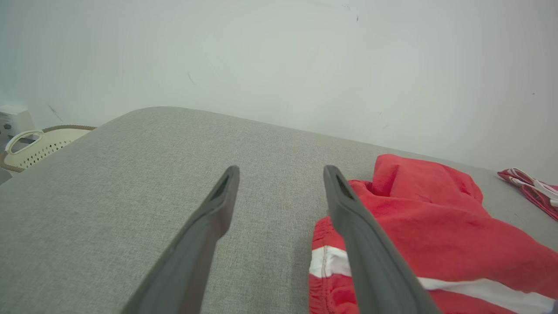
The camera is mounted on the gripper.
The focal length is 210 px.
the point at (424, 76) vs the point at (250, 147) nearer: point at (250, 147)
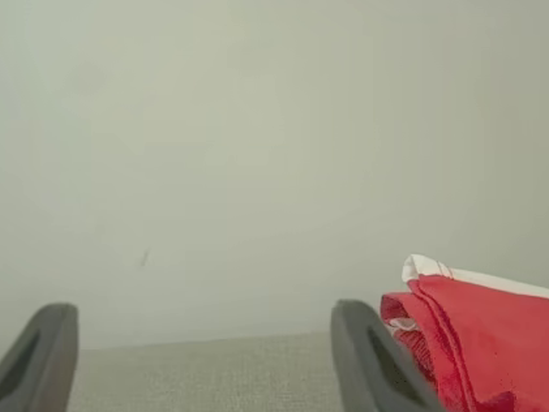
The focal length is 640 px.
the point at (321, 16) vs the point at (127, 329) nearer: point at (321, 16)
